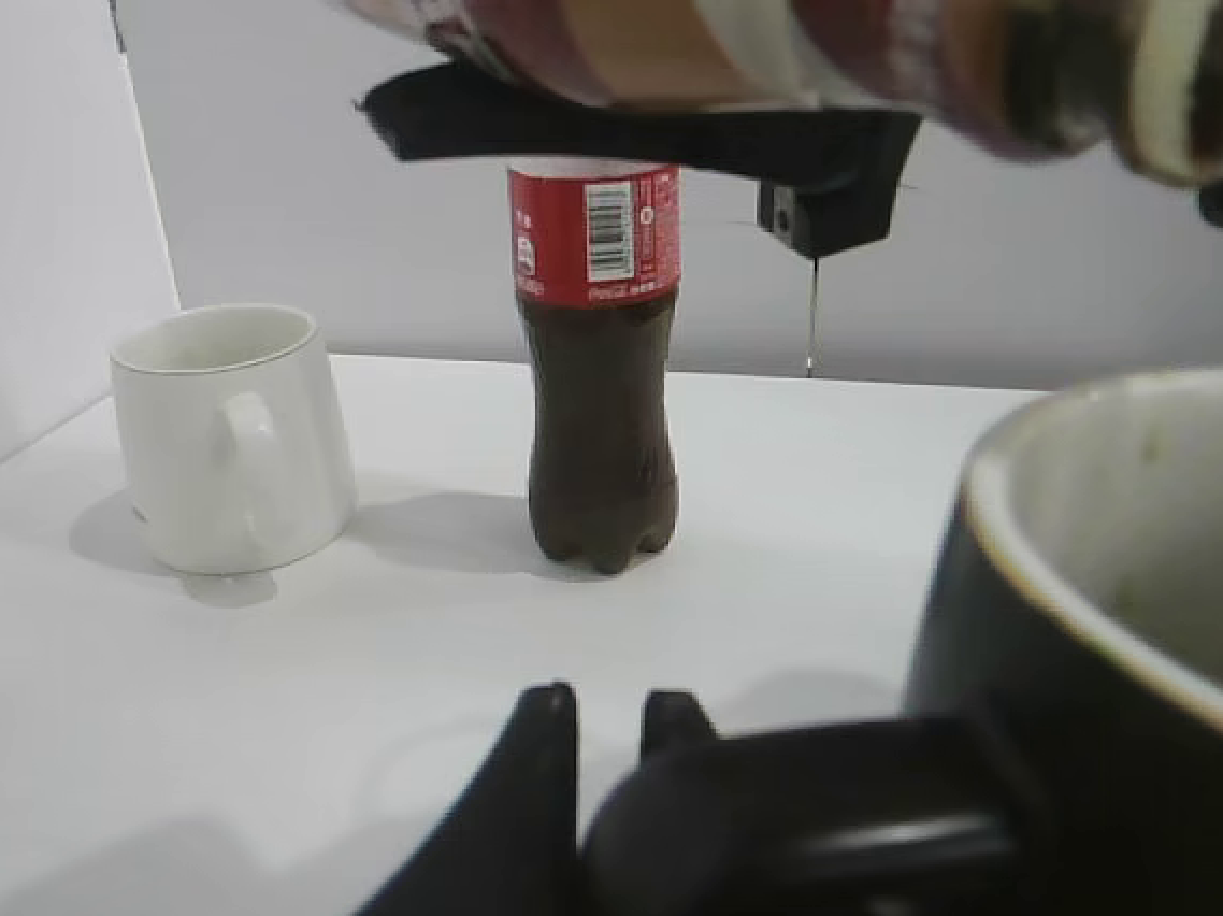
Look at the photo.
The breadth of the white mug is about 8.6 centimetres.
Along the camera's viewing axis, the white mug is 40.2 centimetres out.
